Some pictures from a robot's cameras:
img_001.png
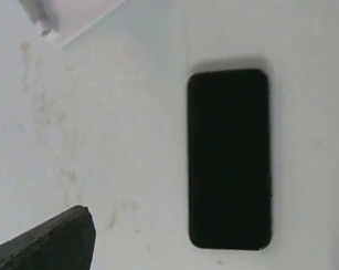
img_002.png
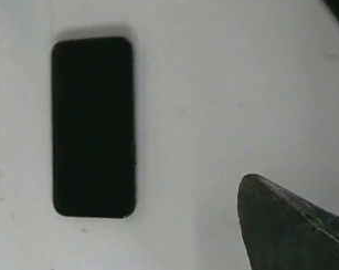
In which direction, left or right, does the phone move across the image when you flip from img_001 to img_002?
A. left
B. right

A. left

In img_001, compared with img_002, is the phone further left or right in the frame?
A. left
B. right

B. right

